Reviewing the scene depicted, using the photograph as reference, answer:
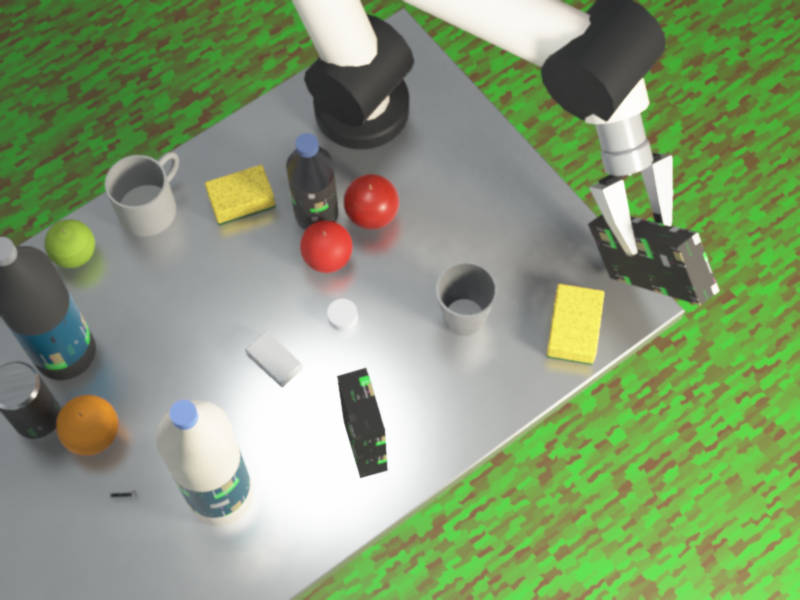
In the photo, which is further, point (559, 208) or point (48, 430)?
point (559, 208)

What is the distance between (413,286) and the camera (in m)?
1.871

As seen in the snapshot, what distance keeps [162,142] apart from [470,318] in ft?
4.779

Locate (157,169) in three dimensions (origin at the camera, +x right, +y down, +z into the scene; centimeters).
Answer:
(-34.5, -18.6, 188.3)

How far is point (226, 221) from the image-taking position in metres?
1.912

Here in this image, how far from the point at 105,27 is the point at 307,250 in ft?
5.070

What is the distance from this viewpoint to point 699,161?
2.976m

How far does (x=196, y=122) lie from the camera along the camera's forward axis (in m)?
3.033

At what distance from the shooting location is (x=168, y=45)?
3.124 m

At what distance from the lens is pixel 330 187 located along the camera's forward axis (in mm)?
1819

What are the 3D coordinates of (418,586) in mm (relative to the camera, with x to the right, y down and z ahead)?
(36, 558, 2579)

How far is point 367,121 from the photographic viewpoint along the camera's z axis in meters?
1.946

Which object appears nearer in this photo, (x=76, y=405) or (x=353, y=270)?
(x=76, y=405)

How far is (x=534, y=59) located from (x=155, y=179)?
0.598 metres

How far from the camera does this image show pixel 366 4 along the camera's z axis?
3.168 m

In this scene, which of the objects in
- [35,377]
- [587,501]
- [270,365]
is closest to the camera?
[35,377]

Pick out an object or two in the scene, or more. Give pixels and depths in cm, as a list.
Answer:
- sponge (240,194): 189.6 cm
- bottle (43,313): 163.6 cm

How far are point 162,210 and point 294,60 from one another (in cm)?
130.8
